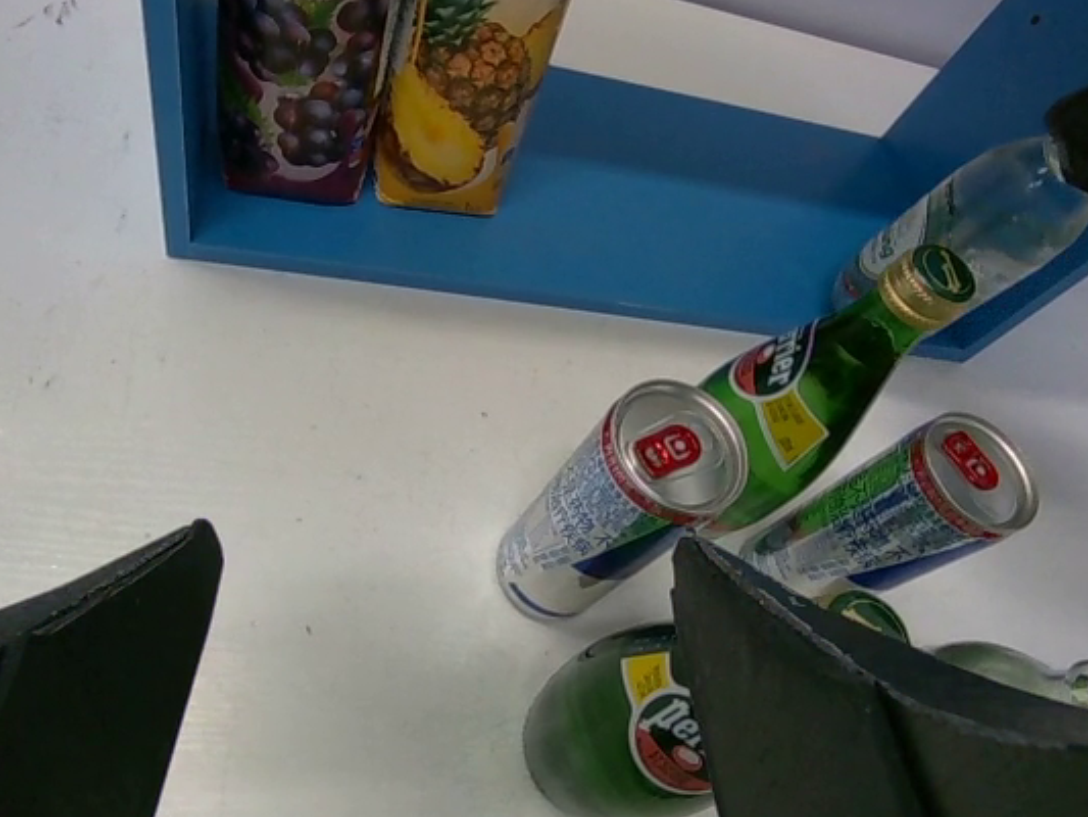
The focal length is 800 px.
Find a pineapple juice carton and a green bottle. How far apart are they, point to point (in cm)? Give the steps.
Pineapple juice carton: pixel (480, 23), depth ≈ 34.6 cm
Green bottle: pixel (797, 395), depth ≈ 31.1 cm
Difference in the image plane ≈ 20.6 cm
Depth difference = 34.6 - 31.1 = 3.5 cm
Straight-line distance = √(difference in the image plane² + depth difference²) = √(20.6² + 3.5²) = 20.9 cm
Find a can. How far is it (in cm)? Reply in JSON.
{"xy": [656, 470], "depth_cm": 26.6}
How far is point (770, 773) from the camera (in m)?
0.10
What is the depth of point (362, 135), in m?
0.40
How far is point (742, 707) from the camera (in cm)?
11.2
